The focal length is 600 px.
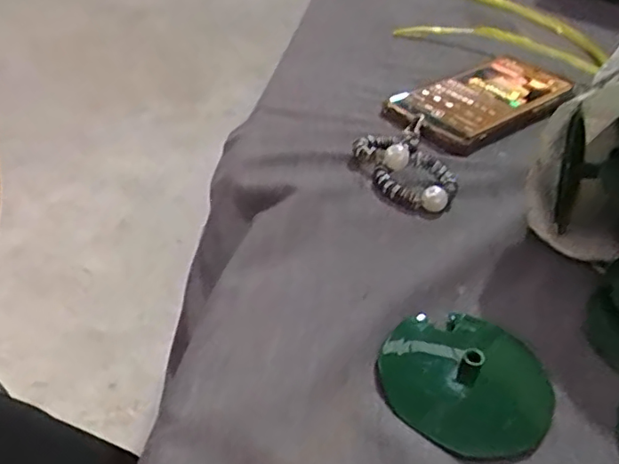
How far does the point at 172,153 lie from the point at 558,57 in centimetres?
113.9

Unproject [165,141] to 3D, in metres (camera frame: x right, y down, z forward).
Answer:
(-0.378, -0.238, 1.574)

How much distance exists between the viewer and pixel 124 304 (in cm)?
119.4

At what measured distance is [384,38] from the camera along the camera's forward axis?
1.941ft

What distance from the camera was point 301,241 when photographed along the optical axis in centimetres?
32.9

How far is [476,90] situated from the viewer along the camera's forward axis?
49.0 cm

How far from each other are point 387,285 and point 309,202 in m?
0.076

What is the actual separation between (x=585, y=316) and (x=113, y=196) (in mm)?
1282

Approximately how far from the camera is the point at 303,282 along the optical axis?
0.302 meters

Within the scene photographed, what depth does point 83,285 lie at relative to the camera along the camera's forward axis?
4.014 feet

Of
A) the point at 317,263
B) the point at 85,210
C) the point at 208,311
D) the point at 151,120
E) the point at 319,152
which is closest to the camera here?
the point at 208,311

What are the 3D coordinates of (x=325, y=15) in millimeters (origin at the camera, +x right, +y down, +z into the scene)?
(17, -235, 647)

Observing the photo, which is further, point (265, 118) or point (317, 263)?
point (265, 118)

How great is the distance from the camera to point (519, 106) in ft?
1.547

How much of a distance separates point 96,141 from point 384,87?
1.243 meters

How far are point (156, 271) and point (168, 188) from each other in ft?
0.961

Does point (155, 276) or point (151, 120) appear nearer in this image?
point (155, 276)

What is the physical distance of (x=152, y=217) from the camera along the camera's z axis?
4.467 feet

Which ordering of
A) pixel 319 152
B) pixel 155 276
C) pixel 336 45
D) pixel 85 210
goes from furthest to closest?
pixel 85 210, pixel 155 276, pixel 336 45, pixel 319 152

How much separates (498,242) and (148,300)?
0.961 metres

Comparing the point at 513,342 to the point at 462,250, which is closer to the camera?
the point at 513,342

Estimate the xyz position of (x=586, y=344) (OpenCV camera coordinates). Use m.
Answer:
(0.138, 0.056, 0.298)

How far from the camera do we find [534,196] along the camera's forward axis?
0.344m
